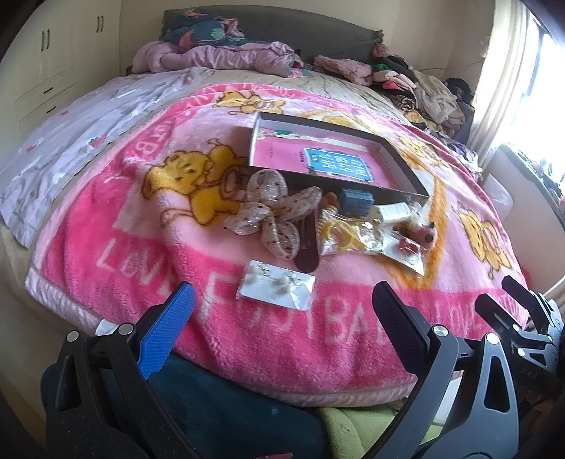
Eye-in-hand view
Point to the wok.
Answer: can't see any wok
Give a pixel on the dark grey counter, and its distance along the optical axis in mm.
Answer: dark grey counter not visible
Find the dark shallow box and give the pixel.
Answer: (x=398, y=160)
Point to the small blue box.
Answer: (x=357, y=201)
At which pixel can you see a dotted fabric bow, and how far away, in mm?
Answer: (x=272, y=212), 247mm
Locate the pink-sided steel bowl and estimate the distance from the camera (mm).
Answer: pink-sided steel bowl not visible
